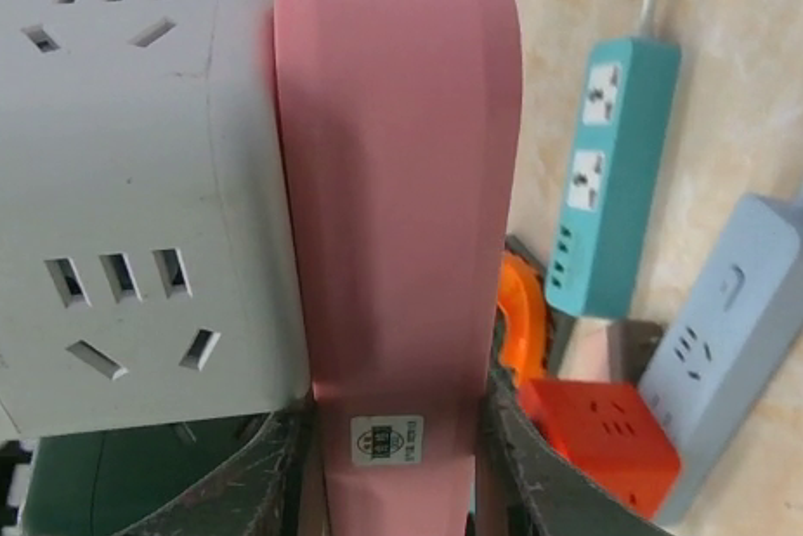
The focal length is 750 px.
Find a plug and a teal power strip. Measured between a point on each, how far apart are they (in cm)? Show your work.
Plug: pixel (777, 257), depth ≈ 29.7 cm
Teal power strip: pixel (625, 106), depth ≈ 40.9 cm
Difference in the image plane ≈ 9.3 cm
Depth difference = 40.9 - 29.7 = 11.2 cm
Distance = √(difference in the image plane² + depth difference²) = √(9.3² + 11.2²) = 14.6 cm
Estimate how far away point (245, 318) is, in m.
0.10
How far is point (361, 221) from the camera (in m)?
0.10
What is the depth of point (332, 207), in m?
0.10
